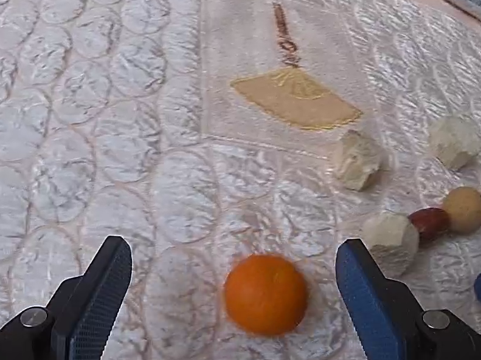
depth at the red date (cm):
16.5
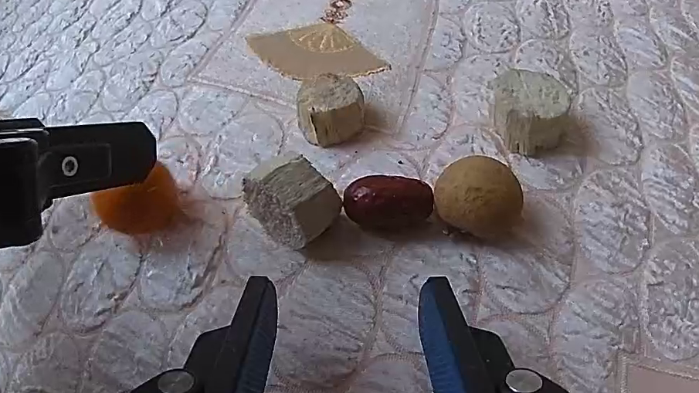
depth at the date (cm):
15.1
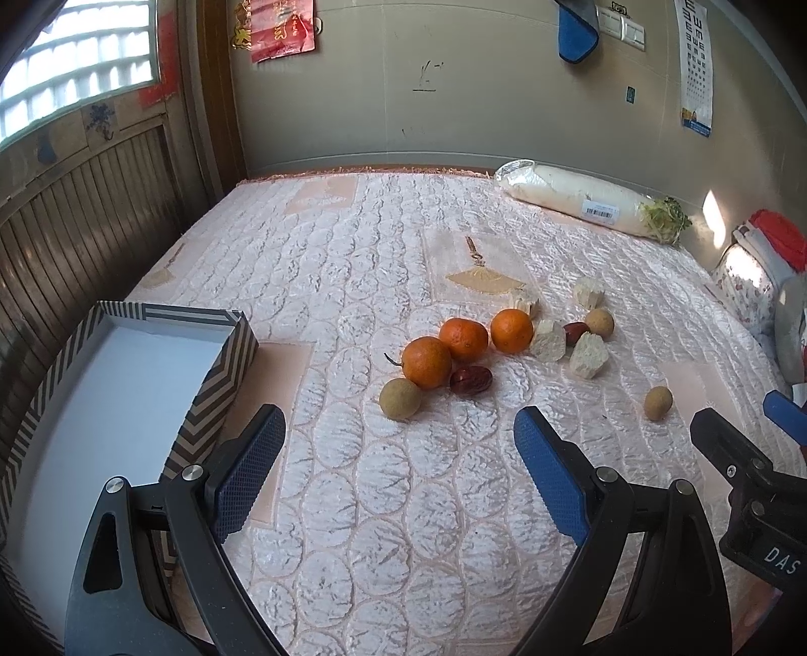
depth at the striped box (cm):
16.9
